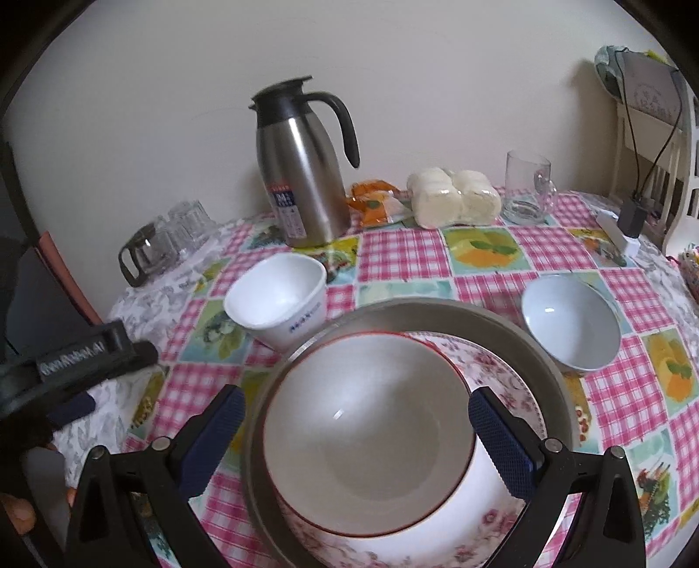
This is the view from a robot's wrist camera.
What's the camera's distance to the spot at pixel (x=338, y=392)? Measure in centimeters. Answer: 16.4 cm.
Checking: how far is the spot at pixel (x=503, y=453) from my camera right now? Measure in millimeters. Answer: 72 mm.
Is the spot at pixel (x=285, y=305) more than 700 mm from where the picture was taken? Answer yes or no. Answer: No.
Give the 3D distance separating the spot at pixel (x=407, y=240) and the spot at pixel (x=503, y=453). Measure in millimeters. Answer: 354 mm.
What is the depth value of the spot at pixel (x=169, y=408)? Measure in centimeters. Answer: 25.8 cm.
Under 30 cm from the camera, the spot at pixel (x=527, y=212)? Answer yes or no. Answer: No.
